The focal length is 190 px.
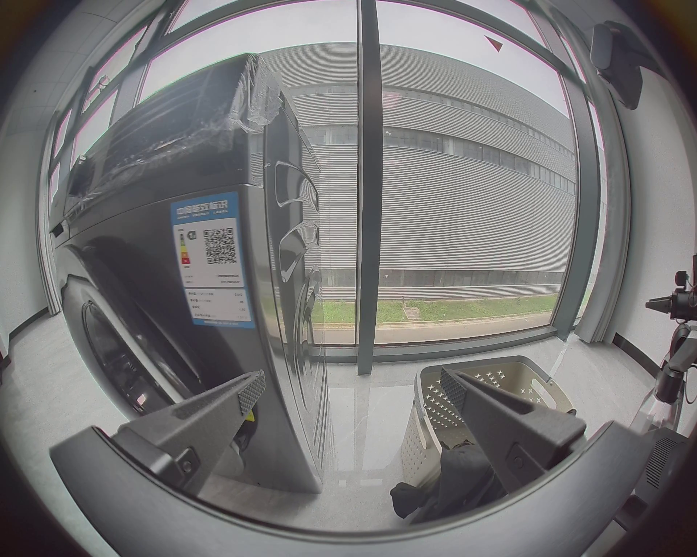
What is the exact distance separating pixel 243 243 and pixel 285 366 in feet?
0.460

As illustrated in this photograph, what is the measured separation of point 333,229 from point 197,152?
26.22 inches

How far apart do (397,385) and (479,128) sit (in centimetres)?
123.0

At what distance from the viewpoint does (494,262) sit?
0.816 metres

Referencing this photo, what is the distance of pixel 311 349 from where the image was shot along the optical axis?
1.160ft

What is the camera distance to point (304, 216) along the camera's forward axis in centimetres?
30.2

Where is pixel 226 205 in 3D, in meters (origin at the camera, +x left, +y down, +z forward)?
(0.086, -0.052, 0.115)

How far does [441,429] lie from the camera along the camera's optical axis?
1.653ft

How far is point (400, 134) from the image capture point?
639 mm

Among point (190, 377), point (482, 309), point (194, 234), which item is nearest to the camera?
point (194, 234)

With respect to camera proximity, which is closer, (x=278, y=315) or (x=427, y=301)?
(x=278, y=315)

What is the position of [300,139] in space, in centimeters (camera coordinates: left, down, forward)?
(7.1, -20.8, 23.7)

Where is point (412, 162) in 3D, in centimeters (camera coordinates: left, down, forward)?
(-26.5, -47.7, 67.9)

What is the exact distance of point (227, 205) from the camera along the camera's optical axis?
11.5 centimetres

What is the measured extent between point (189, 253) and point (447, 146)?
3.072 ft

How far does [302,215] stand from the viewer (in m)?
0.285

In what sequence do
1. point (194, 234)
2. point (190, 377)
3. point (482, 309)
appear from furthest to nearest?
point (482, 309) > point (190, 377) > point (194, 234)

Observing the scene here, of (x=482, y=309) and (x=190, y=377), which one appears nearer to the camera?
(x=190, y=377)

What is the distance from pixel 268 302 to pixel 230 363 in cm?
8.1

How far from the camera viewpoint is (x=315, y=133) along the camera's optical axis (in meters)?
0.632

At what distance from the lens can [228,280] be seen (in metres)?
0.133

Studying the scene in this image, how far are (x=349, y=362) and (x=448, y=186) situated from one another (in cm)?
94.5

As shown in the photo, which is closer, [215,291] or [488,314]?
[215,291]
